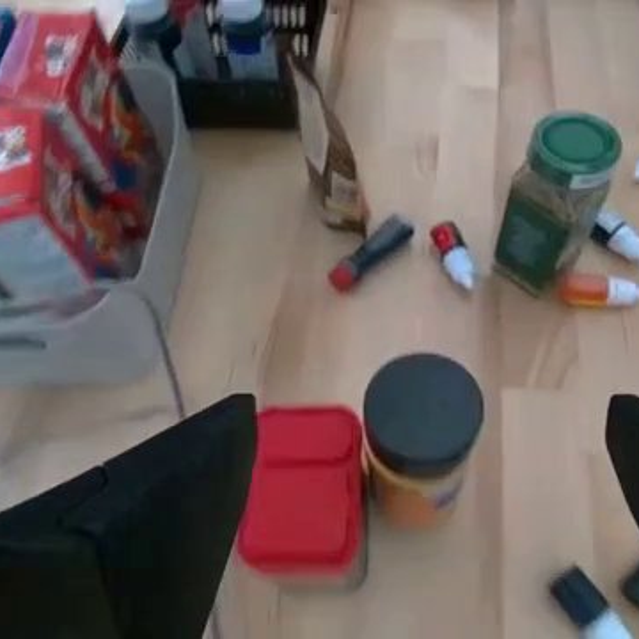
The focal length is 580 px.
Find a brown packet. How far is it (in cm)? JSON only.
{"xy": [331, 160], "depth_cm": 34.3}
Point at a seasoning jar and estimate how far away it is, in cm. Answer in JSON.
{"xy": [560, 185], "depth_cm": 29.0}
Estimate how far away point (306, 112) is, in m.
0.344
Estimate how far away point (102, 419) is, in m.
0.330
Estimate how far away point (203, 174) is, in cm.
42.7
